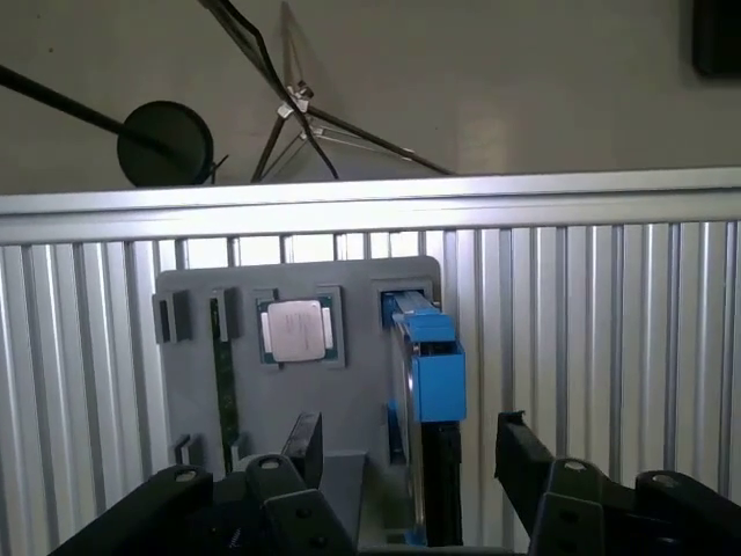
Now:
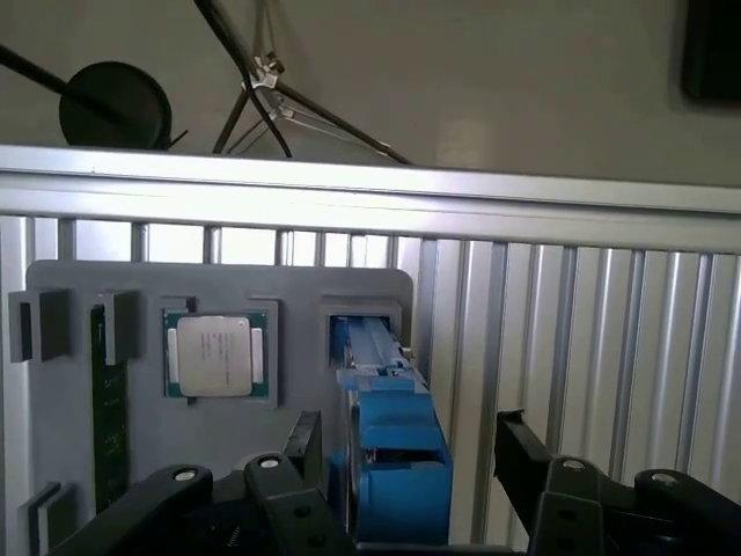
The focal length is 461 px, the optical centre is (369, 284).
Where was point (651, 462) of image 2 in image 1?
[644, 395]
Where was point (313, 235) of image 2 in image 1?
[361, 236]
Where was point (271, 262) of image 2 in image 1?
[331, 258]
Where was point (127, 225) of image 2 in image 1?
[224, 240]
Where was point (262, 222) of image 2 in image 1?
[321, 229]
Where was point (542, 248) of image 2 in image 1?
[540, 230]
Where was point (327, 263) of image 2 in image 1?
[373, 256]
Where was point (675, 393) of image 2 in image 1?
[660, 337]
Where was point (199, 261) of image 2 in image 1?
[278, 262]
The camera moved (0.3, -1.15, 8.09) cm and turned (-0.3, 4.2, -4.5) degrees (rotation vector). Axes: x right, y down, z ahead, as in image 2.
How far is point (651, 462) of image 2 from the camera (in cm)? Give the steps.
Match in image 1: (644, 395)
Lens distortion: small
Without the rotation = (644, 395) rotated by (0.3, -4.2, 4.5) degrees = (591, 407)
Parallax in x = 591 - 651 = -60 px
Pixels from centre = 591 - 369 = 222 px
Depth = (focal length × move right - pixels from centre × move ahead) / parallax = (461 × 0.3 - 222 × 8.09) / (-60) = (138.3 - 1795.98) / (-60) = -1657.68 / (-60) = 27.6 cm
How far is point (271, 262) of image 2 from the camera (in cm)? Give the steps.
Match in image 1: (331, 258)
Lens distortion: small
Without the rotation = (331, 258) rotated by (0.3, -4.2, 4.5) degrees = (299, 251)
Parallax in x = 299 - 271 = 28 px
Pixels from centre = 299 - 369 = -70 px
Depth = (focal length × move right - pixels from centre × move ahead) / parallax = (461 × 0.3 - (-70) × 8.09) / 28 = (138.3 - (-566.3)) / 28 = 704.6 / 28 = 25.2 cm
